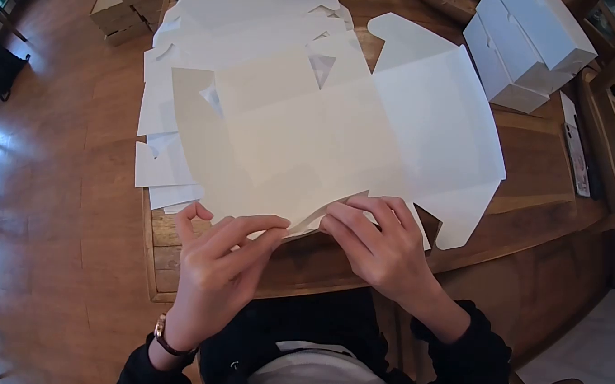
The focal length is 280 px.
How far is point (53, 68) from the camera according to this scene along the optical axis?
45.53 inches

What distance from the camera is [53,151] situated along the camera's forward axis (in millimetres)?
1053

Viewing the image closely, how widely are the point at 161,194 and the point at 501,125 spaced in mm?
526

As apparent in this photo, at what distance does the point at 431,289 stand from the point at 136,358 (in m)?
0.359

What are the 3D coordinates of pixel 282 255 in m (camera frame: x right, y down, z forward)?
(-0.028, 0.073, 0.316)

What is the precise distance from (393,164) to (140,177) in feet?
1.036

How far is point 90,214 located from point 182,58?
1122 mm

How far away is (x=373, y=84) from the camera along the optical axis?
32.1 cm

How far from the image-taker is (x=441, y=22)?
43.7 cm

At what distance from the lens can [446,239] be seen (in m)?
0.302

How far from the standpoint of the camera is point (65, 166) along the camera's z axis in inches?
40.74

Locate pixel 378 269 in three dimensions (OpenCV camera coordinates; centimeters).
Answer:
(6.3, 6.7, 23.3)

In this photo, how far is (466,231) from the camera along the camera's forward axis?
29.1 centimetres

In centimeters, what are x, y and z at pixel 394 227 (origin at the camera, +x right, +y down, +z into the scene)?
(7.9, 3.1, 24.2)

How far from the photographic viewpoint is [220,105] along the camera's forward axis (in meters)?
0.316

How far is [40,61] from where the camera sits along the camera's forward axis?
1.208 metres
